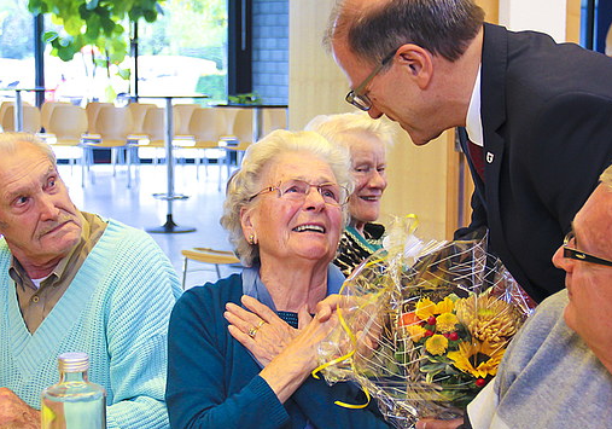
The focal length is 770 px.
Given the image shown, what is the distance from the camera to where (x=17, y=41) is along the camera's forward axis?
14.1m

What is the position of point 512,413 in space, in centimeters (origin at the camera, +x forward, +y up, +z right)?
(132, -34, 35)

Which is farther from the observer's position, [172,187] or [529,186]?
[172,187]

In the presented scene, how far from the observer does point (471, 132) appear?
176cm

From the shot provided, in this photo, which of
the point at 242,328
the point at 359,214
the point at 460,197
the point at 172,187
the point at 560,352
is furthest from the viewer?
the point at 172,187

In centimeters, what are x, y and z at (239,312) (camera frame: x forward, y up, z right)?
(189, -24, -16)

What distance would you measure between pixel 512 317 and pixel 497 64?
0.54m

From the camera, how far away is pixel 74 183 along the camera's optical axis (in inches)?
465

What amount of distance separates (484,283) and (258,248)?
2.56 ft

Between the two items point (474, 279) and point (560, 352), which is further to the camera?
point (474, 279)

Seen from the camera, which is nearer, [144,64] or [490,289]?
[490,289]

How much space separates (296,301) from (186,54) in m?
13.9

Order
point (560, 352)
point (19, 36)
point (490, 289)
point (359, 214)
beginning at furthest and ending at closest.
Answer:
point (19, 36) → point (359, 214) → point (490, 289) → point (560, 352)

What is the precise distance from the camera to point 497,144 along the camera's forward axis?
5.51ft

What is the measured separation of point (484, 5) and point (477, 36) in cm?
157

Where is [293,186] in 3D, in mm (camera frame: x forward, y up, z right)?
(2093, 75, -33)

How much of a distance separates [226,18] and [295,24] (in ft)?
29.7

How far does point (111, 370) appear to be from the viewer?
1996 millimetres

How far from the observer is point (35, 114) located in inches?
470

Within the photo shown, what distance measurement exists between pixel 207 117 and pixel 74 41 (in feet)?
7.77

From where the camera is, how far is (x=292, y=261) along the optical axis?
2.02 m

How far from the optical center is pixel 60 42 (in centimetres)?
1185

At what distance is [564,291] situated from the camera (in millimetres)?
1379
